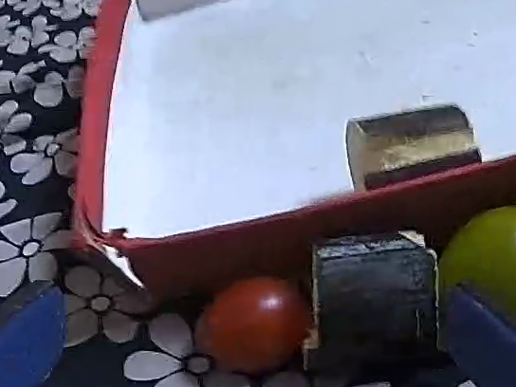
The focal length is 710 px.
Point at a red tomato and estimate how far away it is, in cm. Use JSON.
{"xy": [252, 323], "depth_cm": 17.7}
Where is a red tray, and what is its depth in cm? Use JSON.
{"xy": [501, 182], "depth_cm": 19.0}
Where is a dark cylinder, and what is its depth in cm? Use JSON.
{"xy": [373, 291], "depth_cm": 16.5}
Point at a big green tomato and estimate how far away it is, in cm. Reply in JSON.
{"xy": [505, 263], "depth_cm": 16.9}
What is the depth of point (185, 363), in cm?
19.1
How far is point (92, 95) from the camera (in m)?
0.249
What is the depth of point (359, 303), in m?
0.165
